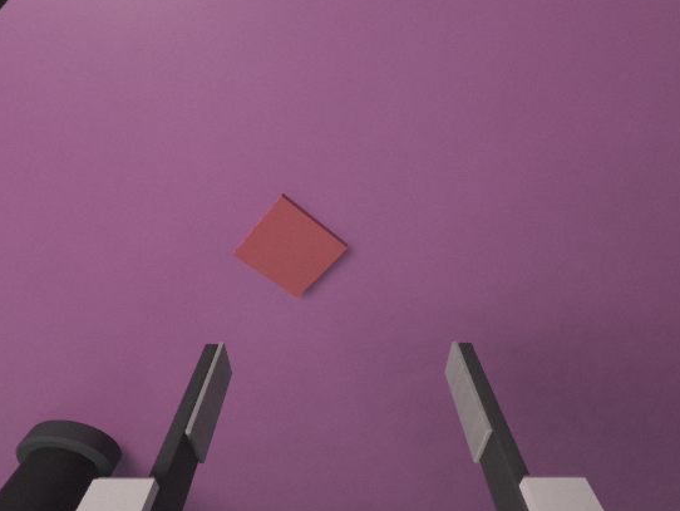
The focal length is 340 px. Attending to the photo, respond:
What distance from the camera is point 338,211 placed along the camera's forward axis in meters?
0.22

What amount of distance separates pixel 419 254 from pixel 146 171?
0.605ft

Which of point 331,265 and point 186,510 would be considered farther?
point 186,510

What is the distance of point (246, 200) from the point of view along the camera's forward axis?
0.716ft

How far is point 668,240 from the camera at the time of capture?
0.23 metres

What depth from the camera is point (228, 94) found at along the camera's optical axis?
18.8 cm

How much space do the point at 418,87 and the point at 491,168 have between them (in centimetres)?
6.7

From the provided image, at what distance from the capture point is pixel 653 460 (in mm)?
370

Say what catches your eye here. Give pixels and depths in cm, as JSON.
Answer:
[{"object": "tile", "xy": [290, 246], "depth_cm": 22.8}]

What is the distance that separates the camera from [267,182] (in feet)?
0.70

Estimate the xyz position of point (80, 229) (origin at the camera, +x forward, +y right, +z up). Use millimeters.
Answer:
(227, -174, 18)

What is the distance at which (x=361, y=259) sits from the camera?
241 millimetres

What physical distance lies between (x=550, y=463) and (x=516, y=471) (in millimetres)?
379

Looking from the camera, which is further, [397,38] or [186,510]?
[186,510]

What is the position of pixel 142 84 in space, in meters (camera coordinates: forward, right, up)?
(0.185, -0.107, 0.092)

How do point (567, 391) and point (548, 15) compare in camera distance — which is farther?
point (567, 391)

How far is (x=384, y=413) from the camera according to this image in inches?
12.87

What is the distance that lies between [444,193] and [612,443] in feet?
1.15
